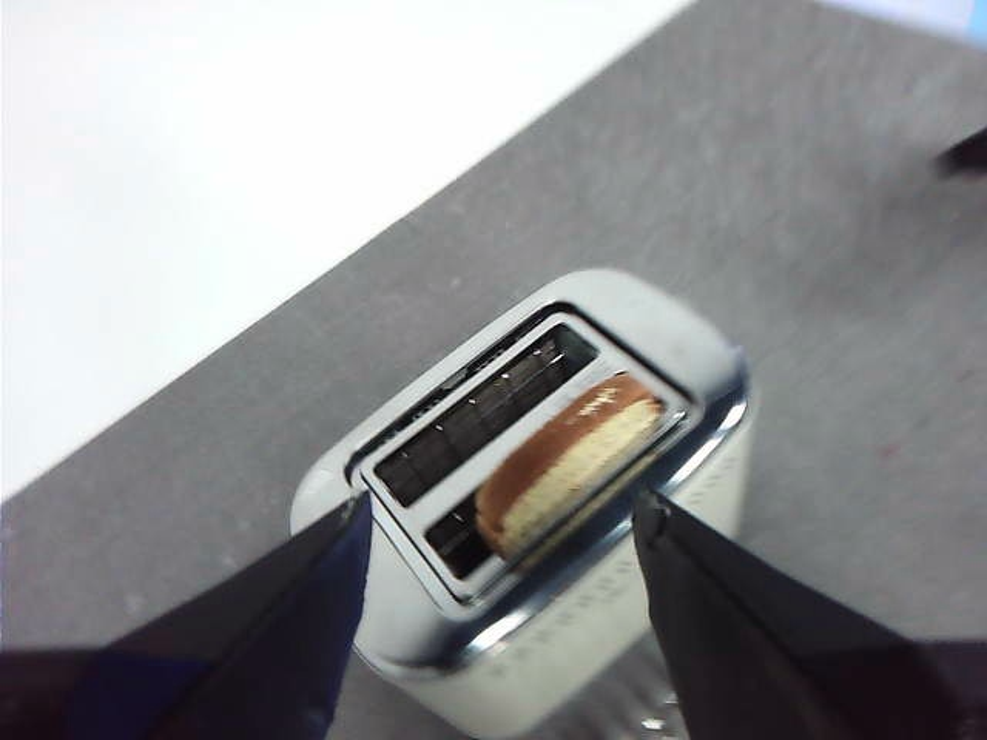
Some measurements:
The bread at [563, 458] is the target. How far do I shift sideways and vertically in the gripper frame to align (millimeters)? Right by 26 mm; down by 75 mm.
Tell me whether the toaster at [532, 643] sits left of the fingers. Nope.
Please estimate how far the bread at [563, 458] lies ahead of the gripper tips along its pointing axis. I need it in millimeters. 166 mm.
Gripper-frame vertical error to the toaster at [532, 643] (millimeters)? Down by 176 mm.
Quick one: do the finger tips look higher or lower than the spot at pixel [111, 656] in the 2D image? Higher.
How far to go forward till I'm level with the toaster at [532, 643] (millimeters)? 162 mm.
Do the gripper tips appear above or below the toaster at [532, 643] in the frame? Above.
